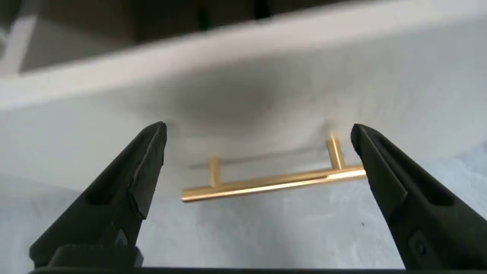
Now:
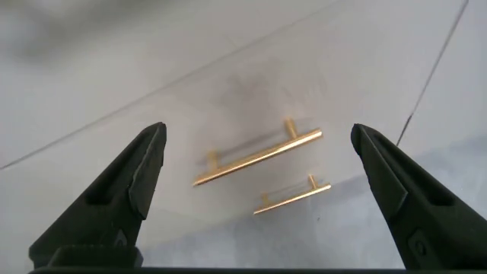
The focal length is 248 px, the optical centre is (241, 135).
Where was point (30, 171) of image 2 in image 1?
out of view
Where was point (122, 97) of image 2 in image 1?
out of view
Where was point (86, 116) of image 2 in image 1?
out of view
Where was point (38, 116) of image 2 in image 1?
out of view
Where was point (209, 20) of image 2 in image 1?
out of view
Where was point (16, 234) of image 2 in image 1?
out of view
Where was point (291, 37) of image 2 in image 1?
out of view
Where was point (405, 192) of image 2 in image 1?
on the gripper
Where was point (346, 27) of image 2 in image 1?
out of view
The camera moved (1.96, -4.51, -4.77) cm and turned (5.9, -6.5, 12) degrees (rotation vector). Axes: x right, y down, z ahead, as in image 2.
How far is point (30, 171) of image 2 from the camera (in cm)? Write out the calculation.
Match in image 1: out of view, so can't triangulate
Estimated depth ≈ 25.4 cm
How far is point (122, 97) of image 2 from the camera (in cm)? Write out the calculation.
Match in image 1: out of view, so can't triangulate
Estimated depth ≈ 21.6 cm
